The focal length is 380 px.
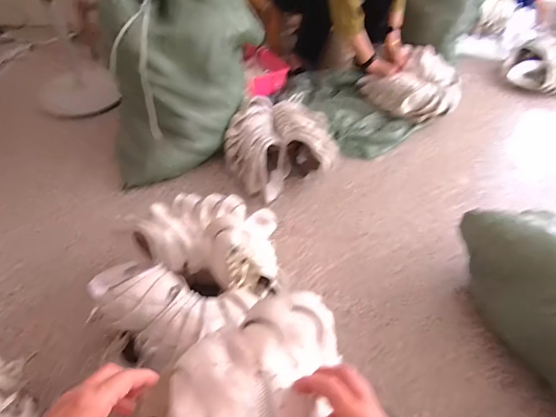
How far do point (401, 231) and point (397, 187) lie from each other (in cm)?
20.2

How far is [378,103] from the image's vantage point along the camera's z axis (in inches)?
66.05

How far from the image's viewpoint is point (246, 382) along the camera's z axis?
0.368 meters

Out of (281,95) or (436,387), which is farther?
(281,95)

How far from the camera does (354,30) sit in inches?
61.31

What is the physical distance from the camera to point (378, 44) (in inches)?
69.53

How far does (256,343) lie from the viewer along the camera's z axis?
0.397 m

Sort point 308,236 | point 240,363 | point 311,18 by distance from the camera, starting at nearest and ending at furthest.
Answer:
point 240,363
point 308,236
point 311,18

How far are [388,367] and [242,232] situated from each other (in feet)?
1.615

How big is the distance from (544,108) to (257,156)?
137.4cm

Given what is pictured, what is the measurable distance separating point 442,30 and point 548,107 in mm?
614

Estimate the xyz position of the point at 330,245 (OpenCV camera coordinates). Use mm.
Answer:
(162, 113, 1169)

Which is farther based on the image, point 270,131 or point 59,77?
point 59,77

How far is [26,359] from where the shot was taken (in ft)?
2.964

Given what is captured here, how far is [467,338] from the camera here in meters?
0.976

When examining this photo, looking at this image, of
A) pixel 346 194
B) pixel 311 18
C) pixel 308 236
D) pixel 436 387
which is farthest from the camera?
pixel 311 18

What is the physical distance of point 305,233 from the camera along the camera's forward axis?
1.194m

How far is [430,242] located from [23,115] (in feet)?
5.713

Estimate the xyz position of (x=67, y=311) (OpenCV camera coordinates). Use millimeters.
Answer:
(-570, 280, 1020)

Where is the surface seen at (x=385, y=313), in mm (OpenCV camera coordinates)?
(288, 282, 1009)

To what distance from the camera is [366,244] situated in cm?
117.3

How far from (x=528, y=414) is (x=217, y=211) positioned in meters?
0.857

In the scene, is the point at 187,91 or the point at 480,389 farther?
the point at 187,91
